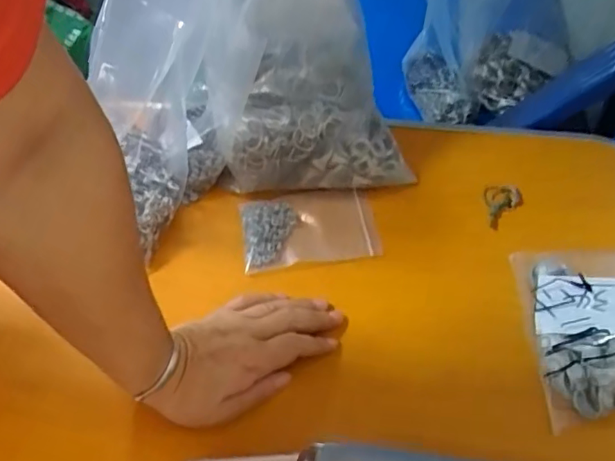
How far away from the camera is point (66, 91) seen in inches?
9.84

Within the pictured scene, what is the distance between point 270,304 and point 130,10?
29.2 cm

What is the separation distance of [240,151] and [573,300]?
0.300m

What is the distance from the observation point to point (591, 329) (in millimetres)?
368

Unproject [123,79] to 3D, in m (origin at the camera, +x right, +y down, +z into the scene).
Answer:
(-0.185, -0.152, 0.548)

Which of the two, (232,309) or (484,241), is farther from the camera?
(484,241)

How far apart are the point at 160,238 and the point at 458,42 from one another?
471 millimetres

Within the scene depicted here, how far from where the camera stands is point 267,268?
18.59 inches

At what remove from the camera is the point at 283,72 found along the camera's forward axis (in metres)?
0.472

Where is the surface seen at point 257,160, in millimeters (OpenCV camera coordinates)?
(-45, -63, 493)

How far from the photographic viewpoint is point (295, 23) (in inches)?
26.63

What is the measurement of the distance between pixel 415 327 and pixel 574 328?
0.120m

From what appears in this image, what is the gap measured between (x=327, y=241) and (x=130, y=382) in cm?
20.2

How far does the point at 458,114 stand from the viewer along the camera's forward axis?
2.337 feet

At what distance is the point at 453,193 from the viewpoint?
502 mm

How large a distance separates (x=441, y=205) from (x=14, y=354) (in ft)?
1.235

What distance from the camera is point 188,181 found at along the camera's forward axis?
52.2cm

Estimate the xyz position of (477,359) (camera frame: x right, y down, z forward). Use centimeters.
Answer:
(13.3, 10.1, 42.6)

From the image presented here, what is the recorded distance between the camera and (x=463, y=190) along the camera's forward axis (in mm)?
503

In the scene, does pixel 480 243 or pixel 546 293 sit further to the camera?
pixel 480 243

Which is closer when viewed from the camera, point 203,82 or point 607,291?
point 607,291
